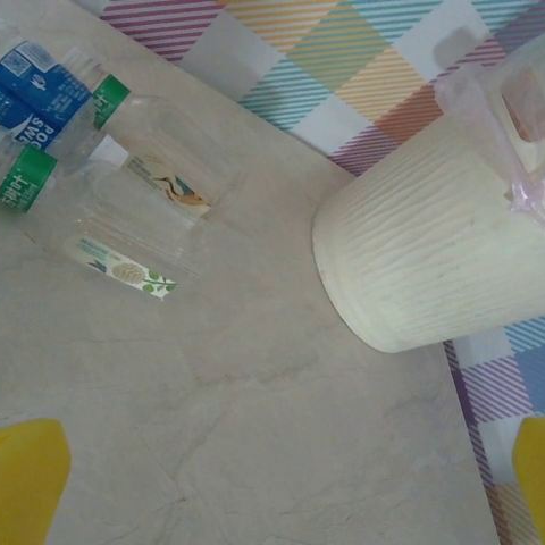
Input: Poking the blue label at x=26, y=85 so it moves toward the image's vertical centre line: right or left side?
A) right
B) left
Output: B) left
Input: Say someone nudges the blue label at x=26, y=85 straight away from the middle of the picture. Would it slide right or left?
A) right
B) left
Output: B) left
